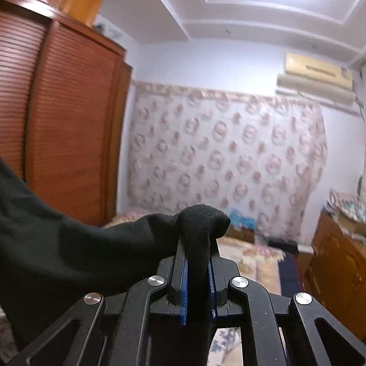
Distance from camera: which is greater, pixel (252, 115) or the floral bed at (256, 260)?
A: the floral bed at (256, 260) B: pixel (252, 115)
B
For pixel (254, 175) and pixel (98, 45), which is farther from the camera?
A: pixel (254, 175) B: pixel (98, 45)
A
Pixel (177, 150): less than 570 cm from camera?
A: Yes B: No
A
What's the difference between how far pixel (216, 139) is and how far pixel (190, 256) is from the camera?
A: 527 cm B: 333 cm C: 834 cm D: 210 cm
D
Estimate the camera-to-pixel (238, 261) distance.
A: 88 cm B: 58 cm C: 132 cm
C
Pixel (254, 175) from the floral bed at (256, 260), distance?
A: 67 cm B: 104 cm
B
